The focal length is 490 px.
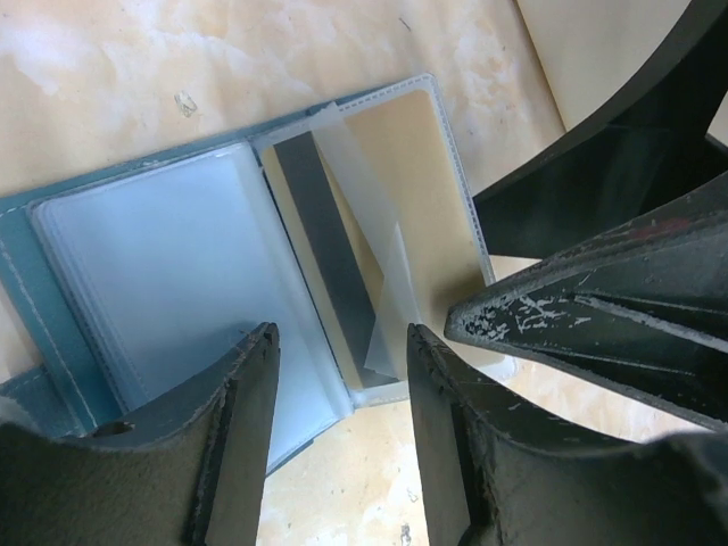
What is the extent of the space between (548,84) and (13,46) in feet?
0.80

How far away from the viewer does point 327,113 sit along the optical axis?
15.5 centimetres

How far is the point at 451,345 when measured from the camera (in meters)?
0.16

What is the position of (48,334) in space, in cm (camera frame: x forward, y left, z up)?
(12.0, 8.0, -1.6)

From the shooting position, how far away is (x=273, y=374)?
0.444 feet

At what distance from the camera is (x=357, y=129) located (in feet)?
0.52

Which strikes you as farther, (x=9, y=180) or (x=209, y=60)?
(x=209, y=60)

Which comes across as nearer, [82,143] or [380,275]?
[82,143]

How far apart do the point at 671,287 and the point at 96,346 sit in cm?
14.8

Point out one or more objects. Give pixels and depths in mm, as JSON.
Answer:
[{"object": "card holder", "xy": [19, 245], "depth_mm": 117}]

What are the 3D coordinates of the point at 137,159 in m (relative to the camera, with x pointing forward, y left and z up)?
(0.136, 0.065, 0.032)

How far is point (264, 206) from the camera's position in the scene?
6.09 inches

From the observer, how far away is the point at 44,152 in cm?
12.2

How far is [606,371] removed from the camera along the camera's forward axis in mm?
138

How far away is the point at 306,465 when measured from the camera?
167mm

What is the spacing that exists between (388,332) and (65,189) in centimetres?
10.6

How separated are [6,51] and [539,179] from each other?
160mm

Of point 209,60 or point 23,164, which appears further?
point 209,60
